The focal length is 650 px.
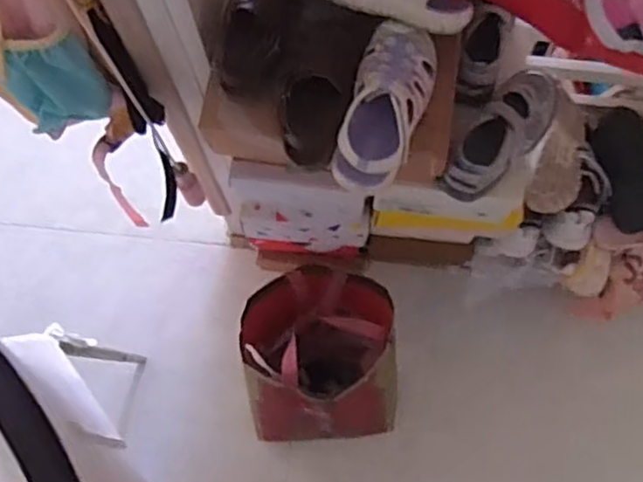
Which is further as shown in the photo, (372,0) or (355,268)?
(355,268)

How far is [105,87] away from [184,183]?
24.3 centimetres

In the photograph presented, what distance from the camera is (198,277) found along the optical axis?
4.790ft

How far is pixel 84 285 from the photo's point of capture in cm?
147.4

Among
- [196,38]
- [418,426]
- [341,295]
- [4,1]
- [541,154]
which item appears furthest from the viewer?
[418,426]

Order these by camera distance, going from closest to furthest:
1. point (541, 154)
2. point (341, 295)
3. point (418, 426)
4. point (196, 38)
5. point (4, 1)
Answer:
point (4, 1), point (196, 38), point (541, 154), point (341, 295), point (418, 426)

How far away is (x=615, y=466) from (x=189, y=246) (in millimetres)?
1024

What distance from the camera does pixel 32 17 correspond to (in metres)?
0.71

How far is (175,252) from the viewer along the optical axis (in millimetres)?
1459

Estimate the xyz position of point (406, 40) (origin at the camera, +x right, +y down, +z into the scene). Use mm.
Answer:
(100, -235, 753)

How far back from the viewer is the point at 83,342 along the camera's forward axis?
1101 millimetres

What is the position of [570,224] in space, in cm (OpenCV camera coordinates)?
(42.2, -2.7, 108.2)

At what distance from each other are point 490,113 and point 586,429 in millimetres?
890

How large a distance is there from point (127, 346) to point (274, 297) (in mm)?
494

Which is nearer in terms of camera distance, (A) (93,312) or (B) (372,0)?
(B) (372,0)

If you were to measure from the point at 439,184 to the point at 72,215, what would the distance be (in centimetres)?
93.6

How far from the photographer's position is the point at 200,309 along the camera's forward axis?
145.1 cm

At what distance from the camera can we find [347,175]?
717mm

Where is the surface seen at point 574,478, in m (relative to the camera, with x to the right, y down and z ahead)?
(0.538, 0.504, 1.373)

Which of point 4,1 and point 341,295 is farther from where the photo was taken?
point 341,295

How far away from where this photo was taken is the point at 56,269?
1473 mm

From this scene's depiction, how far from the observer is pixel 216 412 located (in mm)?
1401

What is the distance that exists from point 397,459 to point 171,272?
2.067ft
